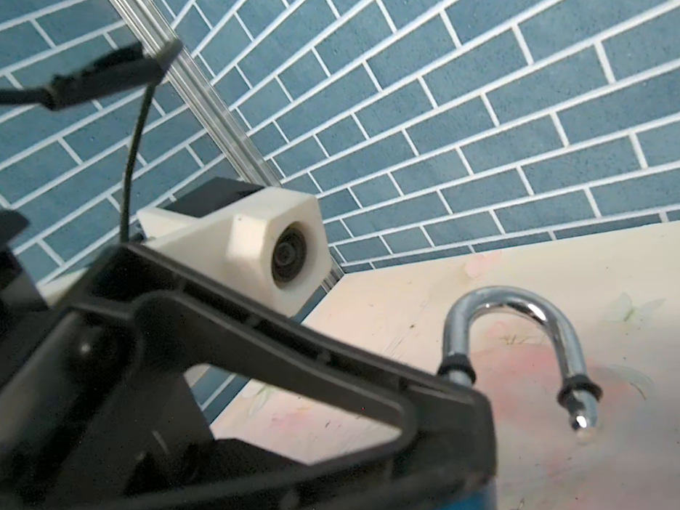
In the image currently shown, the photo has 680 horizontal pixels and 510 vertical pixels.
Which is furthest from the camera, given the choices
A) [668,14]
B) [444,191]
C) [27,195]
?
[27,195]

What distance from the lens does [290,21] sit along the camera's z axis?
1.960ft

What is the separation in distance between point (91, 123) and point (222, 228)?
666mm

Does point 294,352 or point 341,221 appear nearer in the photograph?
point 294,352

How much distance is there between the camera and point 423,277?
2.108ft

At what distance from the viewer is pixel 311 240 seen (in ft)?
0.505

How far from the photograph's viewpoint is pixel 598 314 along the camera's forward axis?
37.4cm

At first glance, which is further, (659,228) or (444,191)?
(444,191)

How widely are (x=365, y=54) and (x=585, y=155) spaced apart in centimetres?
26.1

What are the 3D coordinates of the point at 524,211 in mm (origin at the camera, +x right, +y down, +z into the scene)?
(213, -45, 531)

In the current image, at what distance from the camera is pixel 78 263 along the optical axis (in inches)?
27.42

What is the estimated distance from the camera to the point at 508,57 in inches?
17.08

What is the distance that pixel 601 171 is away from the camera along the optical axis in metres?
0.436

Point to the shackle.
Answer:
[495, 297]

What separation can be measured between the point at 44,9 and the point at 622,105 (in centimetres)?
70.3

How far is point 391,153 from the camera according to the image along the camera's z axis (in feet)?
2.036

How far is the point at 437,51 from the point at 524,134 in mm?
117

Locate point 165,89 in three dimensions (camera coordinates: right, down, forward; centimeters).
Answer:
(-23.9, -22.2, 77.8)
